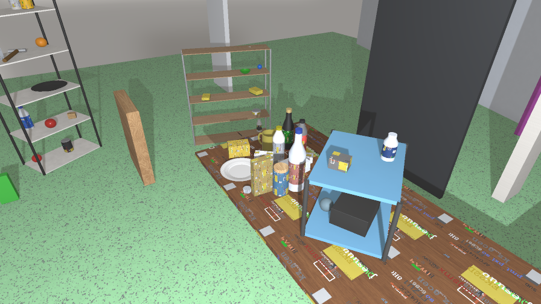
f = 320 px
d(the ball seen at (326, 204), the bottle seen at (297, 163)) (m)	0.21
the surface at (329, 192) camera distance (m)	1.42
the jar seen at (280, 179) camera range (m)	1.36
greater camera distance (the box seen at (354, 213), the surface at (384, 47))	surface at (384, 47)
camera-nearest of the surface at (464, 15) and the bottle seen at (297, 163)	bottle seen at (297, 163)
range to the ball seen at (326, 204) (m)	1.28
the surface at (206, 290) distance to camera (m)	1.69
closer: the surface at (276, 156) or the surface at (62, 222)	surface at (276, 156)
